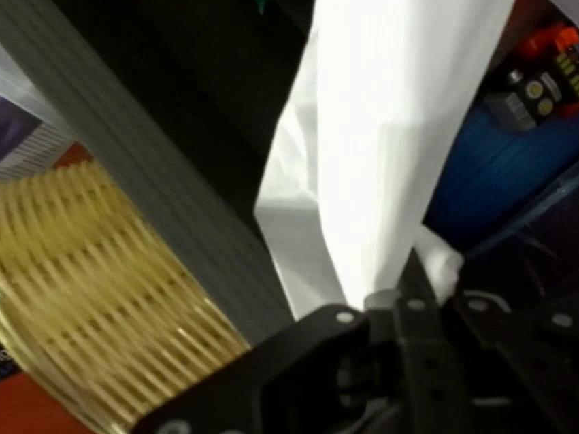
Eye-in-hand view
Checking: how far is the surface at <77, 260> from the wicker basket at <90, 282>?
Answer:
0.4 inches
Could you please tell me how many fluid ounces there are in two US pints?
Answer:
There are 32 US fluid ounces in two US pints.
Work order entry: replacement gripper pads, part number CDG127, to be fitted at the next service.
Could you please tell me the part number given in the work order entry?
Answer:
The part number is CDG127.
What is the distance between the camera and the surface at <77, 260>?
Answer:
7.5 inches
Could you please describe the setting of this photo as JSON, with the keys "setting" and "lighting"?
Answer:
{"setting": "close-up of a cluttered storage area with a dark grey divider or edge", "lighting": "dim, with bright highlights"}
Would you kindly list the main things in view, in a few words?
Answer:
White sheet, woven basket, black gripper, grey edge, blue object
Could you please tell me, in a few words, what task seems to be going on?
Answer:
Gripping a thin white sheet
